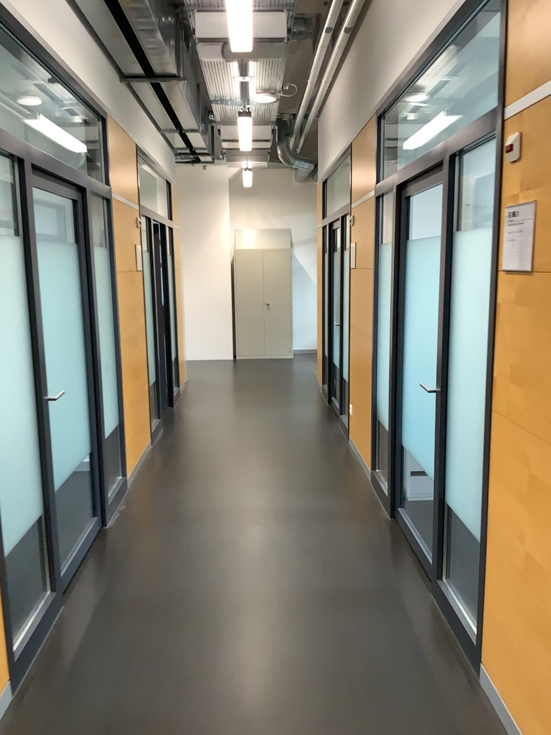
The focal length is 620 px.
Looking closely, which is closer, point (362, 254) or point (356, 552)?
point (356, 552)

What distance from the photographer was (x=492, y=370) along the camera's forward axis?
85.1 inches

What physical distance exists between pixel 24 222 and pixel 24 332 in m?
0.48

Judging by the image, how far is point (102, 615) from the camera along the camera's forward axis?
2.90 meters

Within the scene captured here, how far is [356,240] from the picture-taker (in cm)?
478

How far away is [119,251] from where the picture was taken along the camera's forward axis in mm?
4277

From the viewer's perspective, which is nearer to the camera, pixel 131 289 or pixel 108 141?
pixel 108 141

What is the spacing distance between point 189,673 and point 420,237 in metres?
3.32

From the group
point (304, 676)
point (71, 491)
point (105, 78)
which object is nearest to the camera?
point (304, 676)

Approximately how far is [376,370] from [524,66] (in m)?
2.68

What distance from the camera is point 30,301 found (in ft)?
8.72

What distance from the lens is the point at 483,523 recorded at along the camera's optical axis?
2.23m

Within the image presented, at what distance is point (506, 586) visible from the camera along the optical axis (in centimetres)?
210

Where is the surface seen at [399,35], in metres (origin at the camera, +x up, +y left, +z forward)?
(1.99, -0.75, 3.67)

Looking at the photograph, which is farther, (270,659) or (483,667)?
(270,659)

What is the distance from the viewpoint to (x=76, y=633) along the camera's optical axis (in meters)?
2.76

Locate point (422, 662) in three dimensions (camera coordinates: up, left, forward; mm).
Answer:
(-1203, -604, 2535)

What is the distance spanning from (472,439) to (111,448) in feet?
8.12

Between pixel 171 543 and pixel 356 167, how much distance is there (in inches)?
121

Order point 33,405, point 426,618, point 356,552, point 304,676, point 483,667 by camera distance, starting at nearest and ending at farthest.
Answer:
point 483,667 < point 304,676 < point 33,405 < point 426,618 < point 356,552

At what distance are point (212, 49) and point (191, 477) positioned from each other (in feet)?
10.0

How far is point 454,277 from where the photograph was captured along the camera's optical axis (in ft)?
8.98

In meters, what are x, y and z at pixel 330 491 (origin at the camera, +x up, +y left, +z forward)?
(-0.90, -0.40, 4.48)
